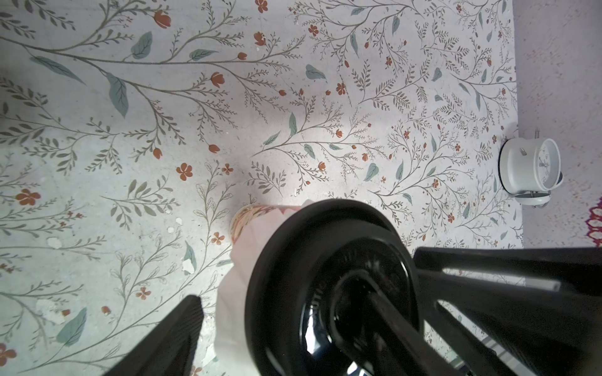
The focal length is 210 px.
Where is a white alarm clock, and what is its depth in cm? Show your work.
Location: (530, 169)
Endpoints: (529, 204), (531, 139)
Size in the image = √((531 - 529)² + (204 - 139)²) = 65 px
Physical size ≈ 11.6 cm
Depth = focal length · physical size / size in the image = 210 · 11.6 / 65 = 37.5 cm
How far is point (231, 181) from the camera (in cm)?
23.6
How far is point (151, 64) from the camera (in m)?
0.206
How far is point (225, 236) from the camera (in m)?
0.235
